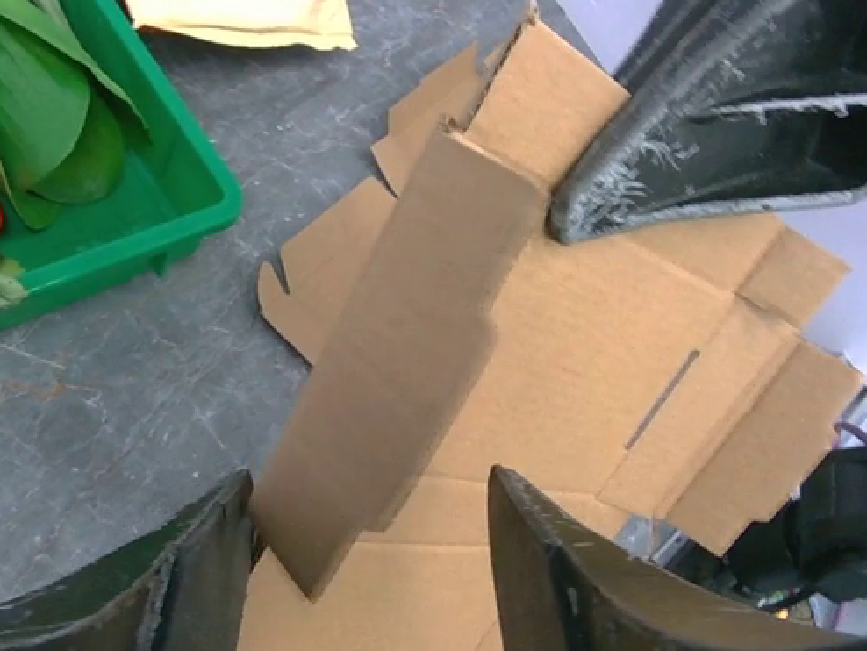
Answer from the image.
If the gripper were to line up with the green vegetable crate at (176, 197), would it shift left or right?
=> left
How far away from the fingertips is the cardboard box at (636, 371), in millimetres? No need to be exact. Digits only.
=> 96
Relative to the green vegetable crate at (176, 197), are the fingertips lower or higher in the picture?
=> lower
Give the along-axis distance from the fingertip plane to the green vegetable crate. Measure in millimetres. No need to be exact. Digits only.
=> 287
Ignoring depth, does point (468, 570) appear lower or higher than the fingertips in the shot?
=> lower
